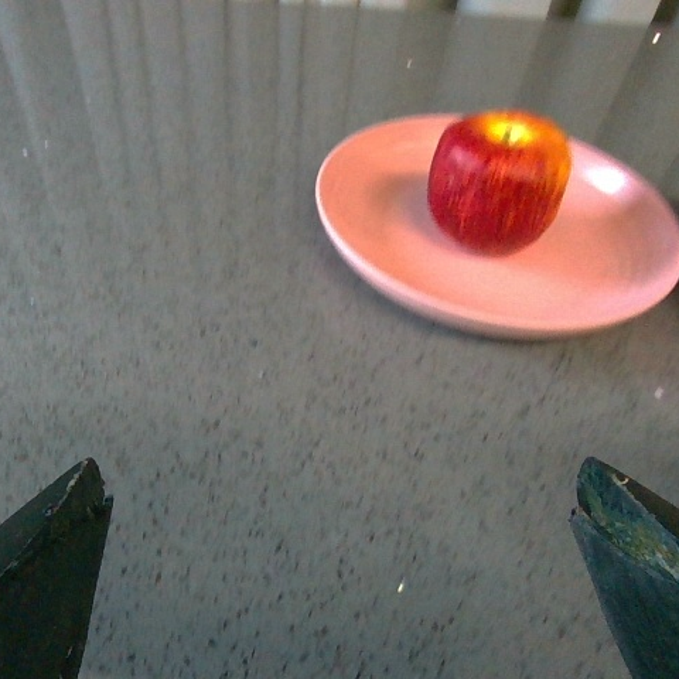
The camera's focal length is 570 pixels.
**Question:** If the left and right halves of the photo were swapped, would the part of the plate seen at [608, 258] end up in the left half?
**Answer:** yes

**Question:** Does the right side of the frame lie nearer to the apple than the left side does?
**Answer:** yes

